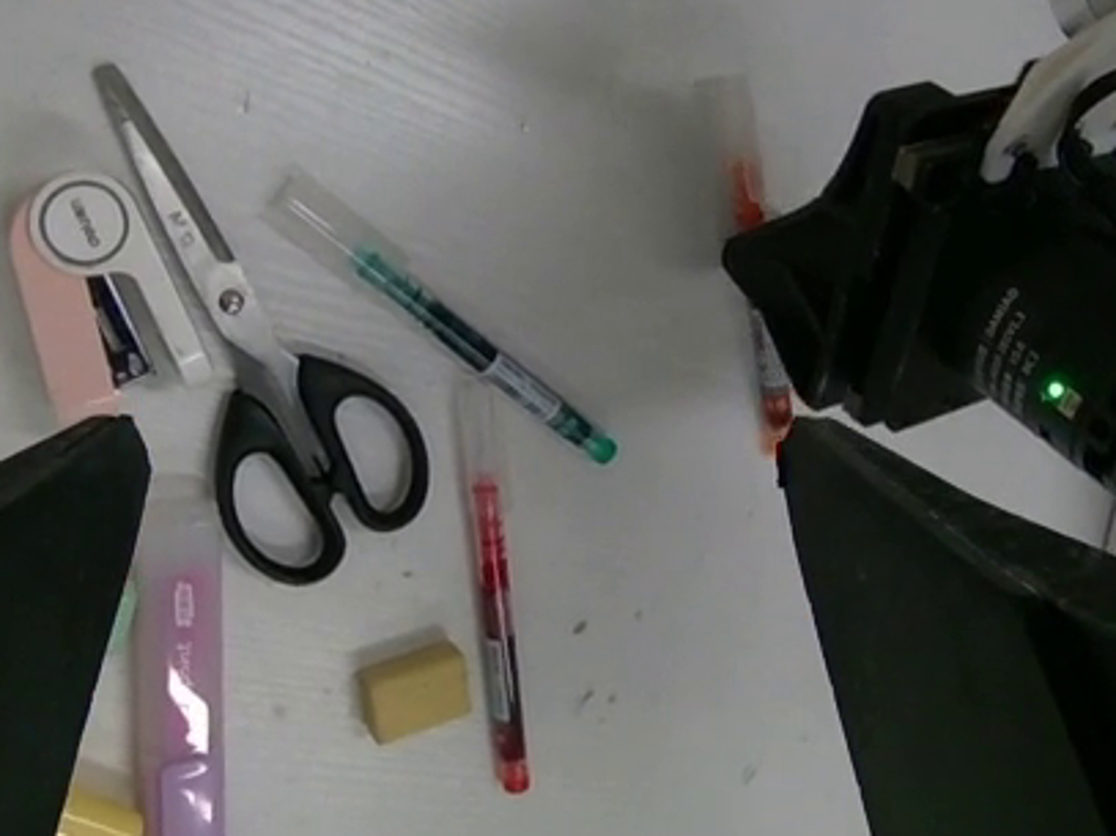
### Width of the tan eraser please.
Around 34 mm.

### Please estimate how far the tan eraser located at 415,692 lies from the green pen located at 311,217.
Around 151 mm.

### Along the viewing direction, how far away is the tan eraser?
Around 337 mm.

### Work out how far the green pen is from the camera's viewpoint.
Around 313 mm.

